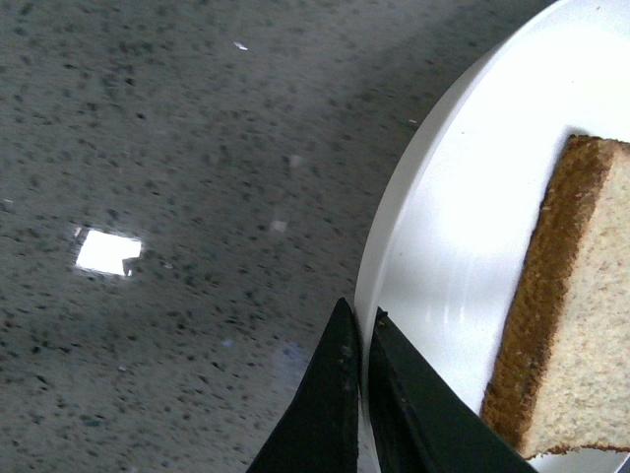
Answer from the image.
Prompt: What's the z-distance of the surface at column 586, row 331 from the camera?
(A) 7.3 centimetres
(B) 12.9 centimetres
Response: B

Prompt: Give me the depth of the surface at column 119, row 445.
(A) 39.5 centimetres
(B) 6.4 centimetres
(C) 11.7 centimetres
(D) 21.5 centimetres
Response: C

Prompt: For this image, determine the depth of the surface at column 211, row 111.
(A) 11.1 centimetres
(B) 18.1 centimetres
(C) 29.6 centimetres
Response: A

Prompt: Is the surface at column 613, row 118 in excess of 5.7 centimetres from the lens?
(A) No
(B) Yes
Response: B

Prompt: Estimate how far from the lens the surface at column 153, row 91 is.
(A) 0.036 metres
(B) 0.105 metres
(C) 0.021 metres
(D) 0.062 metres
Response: B

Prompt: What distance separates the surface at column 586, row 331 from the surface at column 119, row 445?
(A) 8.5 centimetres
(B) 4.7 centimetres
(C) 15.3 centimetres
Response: C

